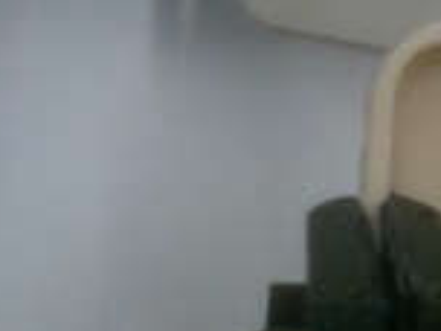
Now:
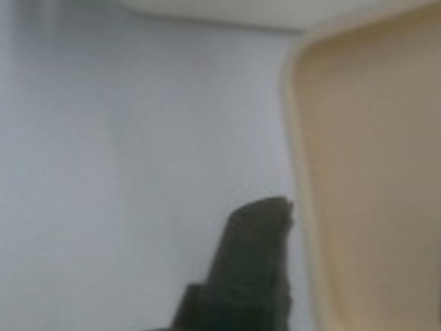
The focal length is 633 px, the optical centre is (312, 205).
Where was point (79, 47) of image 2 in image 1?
[212, 53]
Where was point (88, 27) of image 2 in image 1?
[221, 34]
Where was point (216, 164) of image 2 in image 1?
[330, 179]
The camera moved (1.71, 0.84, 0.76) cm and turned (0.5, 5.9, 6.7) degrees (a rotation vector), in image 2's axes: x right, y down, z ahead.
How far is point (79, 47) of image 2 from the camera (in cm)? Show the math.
Same point in image 1: (212, 53)
Lens distortion: small
With the camera's turn undone = (212, 53) rotated by (-0.5, -5.9, -6.7) degrees = (127, 72)
Disparity in x = 127 − 79 = 48 px
Pixels from centre = 127 − 312 = -185 px
Depth = (focal length × move right − pixels from centre × move ahead) / disparity = (633 × 1.71 − (-185) × 0.76) / 48 = (1082.43 − (-140.6)) / 48 = 1223.03 / 48 = 25.5 cm
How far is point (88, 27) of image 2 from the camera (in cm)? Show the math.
Same point in image 1: (221, 34)
Lens distortion: small
With the camera's turn undone = (221, 34) rotated by (-0.5, -5.9, -6.7) degrees = (134, 52)
Disparity in x = 134 − 88 = 46 px
Pixels from centre = 134 − 312 = -178 px
Depth = (focal length × move right − pixels from centre × move ahead) / disparity = (633 × 1.71 − (-178) × 0.76) / 46 = (1082.43 − (-135.28)) / 46 = 1217.71 / 46 = 26.5 cm
